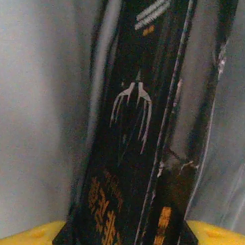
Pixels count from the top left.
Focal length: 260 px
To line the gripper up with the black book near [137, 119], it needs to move 0.004 m right.
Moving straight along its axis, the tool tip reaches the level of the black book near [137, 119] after 0.018 m.
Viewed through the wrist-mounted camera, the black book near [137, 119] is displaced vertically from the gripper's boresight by 0.037 m up.
